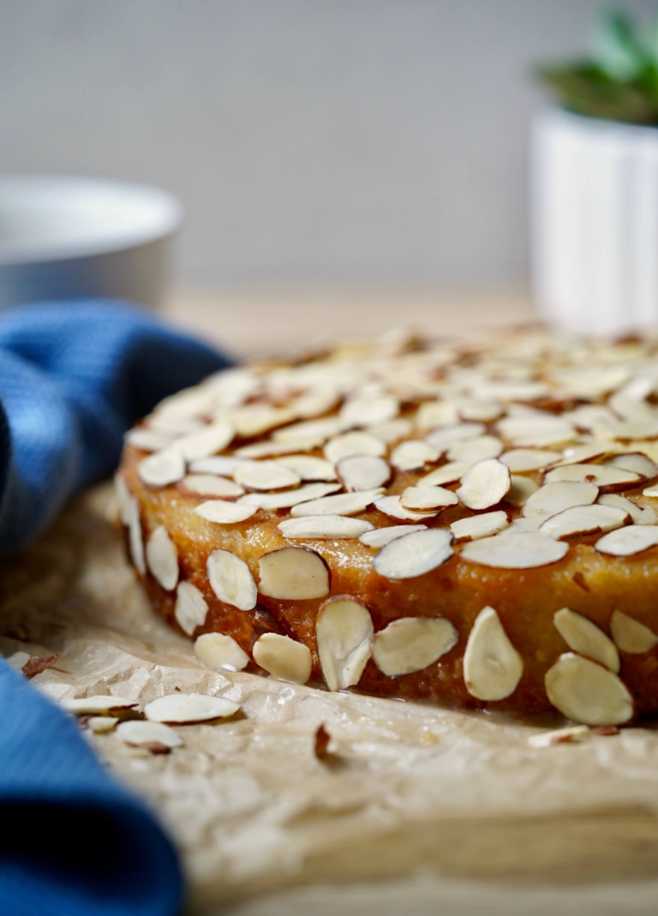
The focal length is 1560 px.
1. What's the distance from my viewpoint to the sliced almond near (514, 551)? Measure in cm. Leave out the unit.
30.4
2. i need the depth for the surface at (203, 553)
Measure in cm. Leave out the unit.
33.5
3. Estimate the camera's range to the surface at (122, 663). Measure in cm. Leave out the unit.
33.5
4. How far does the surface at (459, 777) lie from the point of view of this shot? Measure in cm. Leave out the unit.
28.7
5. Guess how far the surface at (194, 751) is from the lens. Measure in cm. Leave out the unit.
29.8
